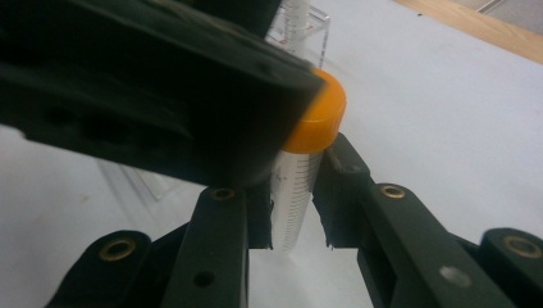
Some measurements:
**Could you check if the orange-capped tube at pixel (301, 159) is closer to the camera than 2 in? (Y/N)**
N

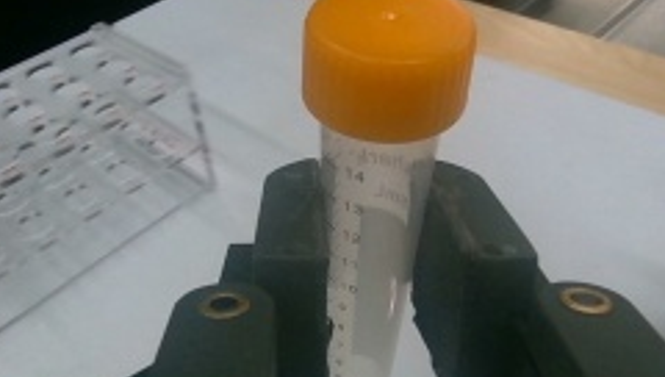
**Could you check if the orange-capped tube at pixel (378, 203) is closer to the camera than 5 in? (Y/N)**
Y

